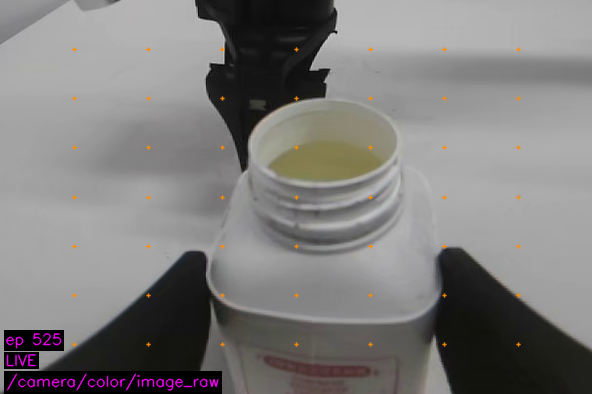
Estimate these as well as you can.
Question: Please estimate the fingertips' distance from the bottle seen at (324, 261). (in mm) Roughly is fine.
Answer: It measures 20 millimeters.

